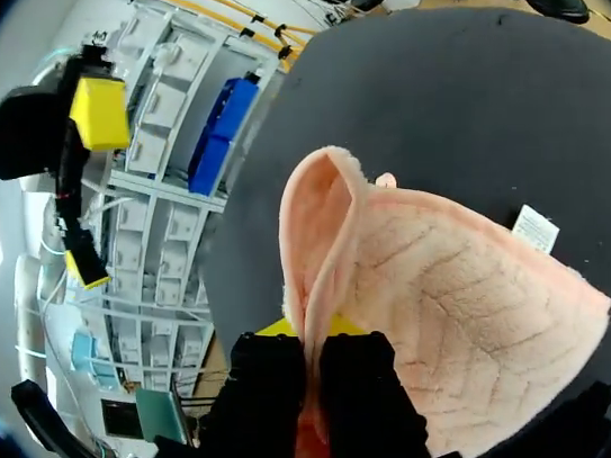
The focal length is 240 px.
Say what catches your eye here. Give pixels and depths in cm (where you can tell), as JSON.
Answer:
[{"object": "white label", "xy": [535, 230]}, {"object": "towel", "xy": [456, 302], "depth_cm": 12.8}]

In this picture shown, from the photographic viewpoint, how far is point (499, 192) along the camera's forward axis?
12.0 cm

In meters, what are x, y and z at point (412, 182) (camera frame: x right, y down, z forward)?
(0.087, -0.038, 0.178)

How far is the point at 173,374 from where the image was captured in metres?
2.18

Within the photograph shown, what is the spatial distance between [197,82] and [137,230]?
1.05m

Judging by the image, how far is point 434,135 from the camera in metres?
0.17

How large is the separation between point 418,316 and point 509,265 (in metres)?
0.07

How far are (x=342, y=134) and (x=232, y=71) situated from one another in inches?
57.37

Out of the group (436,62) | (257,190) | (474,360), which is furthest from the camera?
(257,190)

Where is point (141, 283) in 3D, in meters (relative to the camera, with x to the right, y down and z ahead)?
(-1.389, 0.447, 1.610)

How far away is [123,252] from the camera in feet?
4.58

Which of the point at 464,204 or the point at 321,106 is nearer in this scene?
the point at 464,204

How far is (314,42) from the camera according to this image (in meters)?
0.37

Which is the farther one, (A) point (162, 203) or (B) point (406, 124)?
(A) point (162, 203)

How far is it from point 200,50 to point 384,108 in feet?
4.48

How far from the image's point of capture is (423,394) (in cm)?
12.5

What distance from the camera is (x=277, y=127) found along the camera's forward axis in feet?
1.29

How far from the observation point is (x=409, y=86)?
0.628ft
